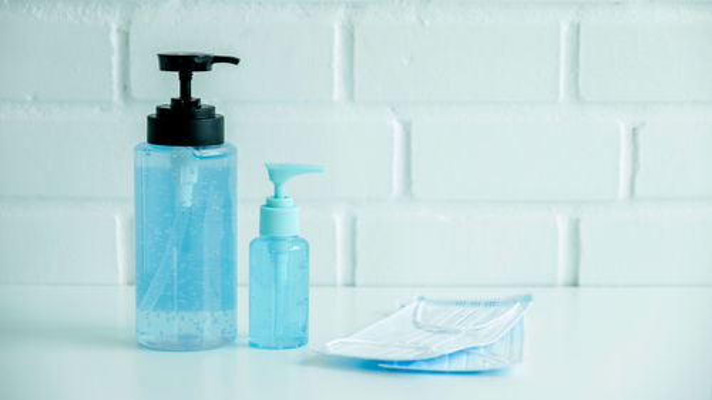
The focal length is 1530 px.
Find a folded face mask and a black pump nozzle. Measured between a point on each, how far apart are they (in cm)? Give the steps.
Folded face mask: at (442, 336), depth ≈ 119.3 cm
Black pump nozzle: at (187, 107), depth ≈ 115.4 cm
Offset in the image plane ≈ 26.2 cm
Depth offset = 119.3 − 115.4 = 3.9 cm
Total distance = √(offset in the image plane² + depth offset²) = √(26.2² + 3.9²) = 26.5 cm
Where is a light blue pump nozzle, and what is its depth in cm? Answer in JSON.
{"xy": [282, 204], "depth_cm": 116.3}
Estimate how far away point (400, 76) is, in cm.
138.5
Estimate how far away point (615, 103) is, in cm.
139.5
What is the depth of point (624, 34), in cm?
138.4
